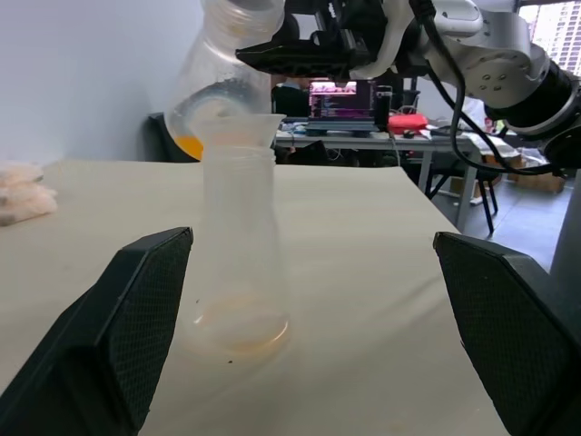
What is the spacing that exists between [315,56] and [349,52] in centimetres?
2.4

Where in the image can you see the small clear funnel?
(238,128)

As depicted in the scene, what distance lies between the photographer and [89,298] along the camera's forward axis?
0.07 m

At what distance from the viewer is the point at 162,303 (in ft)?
0.25

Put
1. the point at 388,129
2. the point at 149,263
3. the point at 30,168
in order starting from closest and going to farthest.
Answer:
the point at 149,263, the point at 30,168, the point at 388,129

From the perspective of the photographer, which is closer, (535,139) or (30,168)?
(535,139)

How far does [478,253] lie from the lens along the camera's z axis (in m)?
0.08

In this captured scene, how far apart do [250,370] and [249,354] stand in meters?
0.01

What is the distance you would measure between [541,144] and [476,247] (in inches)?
12.49

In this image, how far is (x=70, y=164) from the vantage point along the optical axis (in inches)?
29.76

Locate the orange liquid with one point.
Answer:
(188, 143)

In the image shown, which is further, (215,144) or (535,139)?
(535,139)

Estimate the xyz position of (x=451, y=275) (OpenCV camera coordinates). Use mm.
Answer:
(43, 15, 94)

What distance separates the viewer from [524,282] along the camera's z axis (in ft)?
0.22

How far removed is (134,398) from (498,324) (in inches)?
2.81

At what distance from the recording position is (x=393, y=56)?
25.3 cm

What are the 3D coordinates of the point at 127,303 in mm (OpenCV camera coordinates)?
(-28, 15, 62)

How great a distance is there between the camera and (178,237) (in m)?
0.09

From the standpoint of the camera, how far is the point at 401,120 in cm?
114.7
